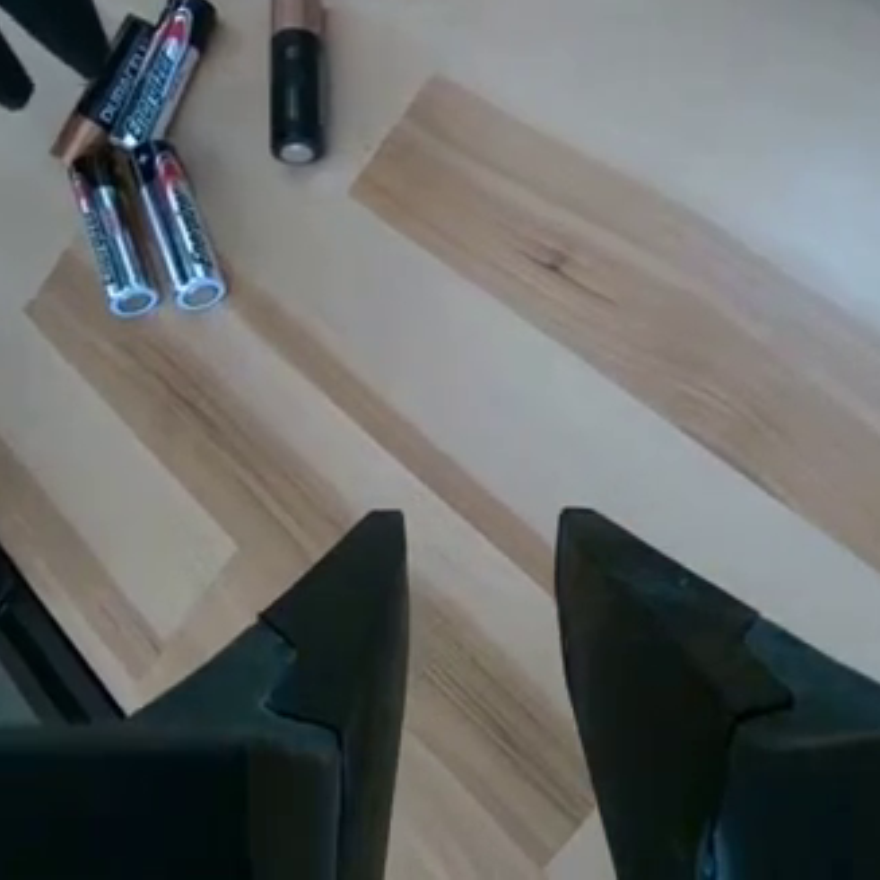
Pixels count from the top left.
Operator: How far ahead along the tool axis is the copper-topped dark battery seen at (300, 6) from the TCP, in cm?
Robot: About 16.4cm, forward only.
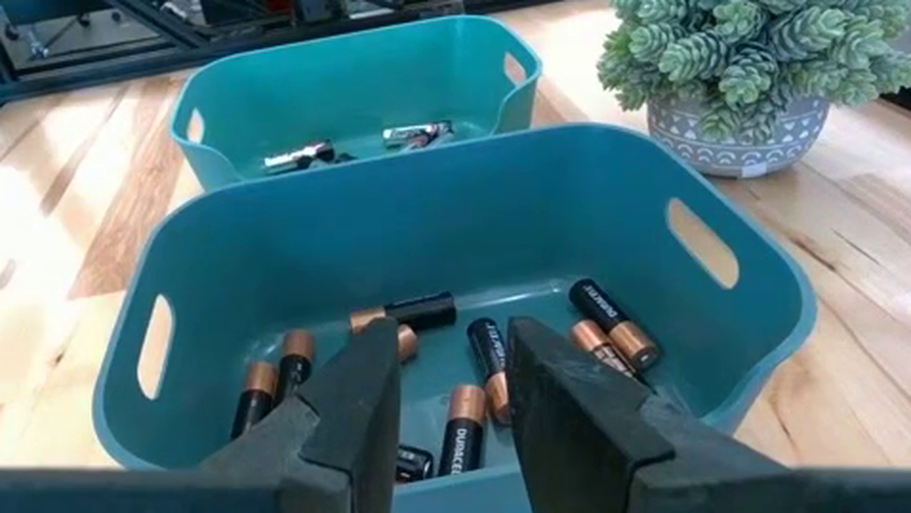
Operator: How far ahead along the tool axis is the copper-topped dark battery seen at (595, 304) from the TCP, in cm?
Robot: About 14.4cm, forward only.
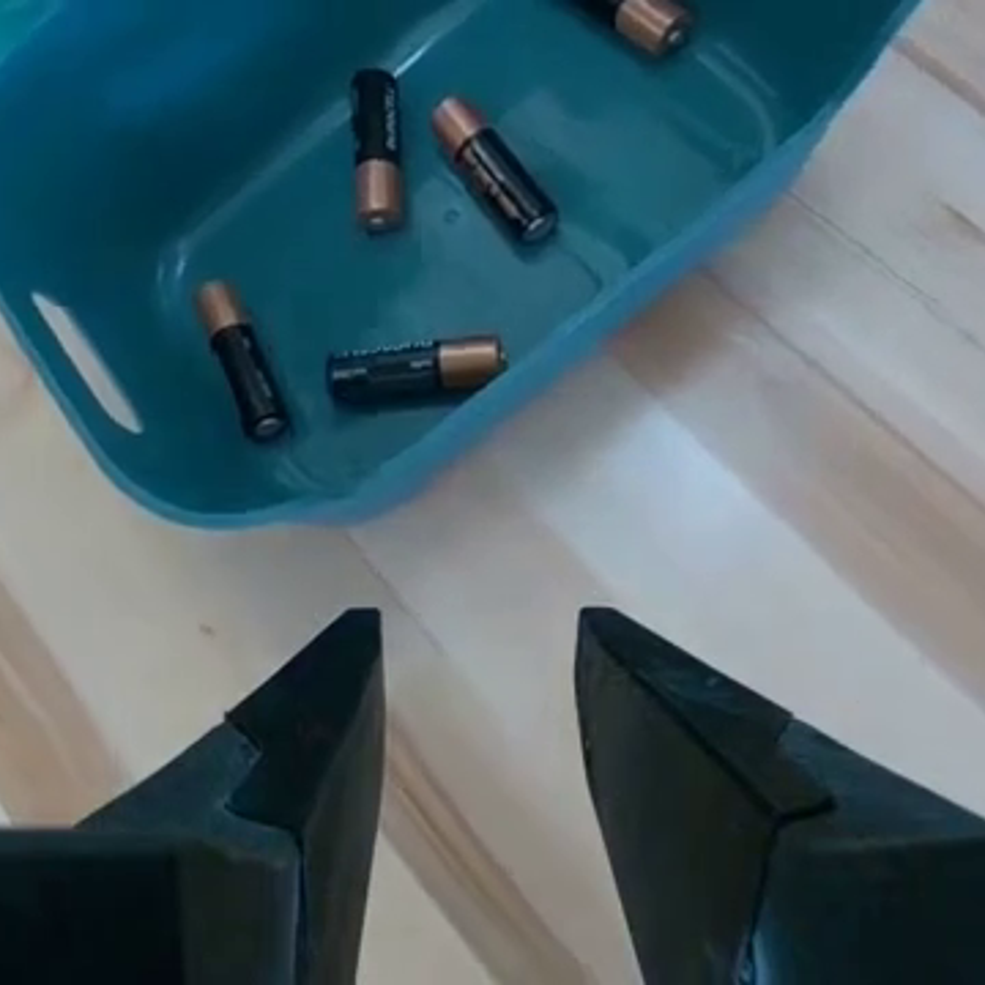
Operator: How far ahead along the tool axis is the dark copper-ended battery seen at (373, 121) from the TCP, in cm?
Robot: About 19.2cm, forward only.
